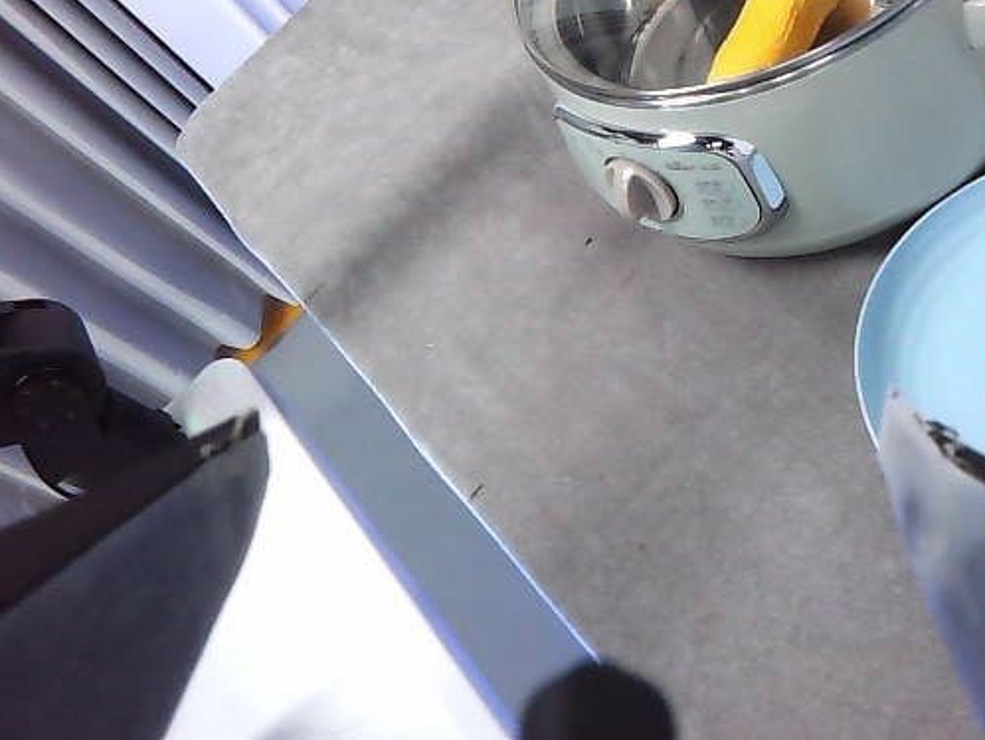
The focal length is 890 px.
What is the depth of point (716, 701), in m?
0.360
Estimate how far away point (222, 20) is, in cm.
142.5
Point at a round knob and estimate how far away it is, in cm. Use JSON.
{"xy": [639, 194], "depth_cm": 41.0}
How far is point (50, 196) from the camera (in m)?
1.396
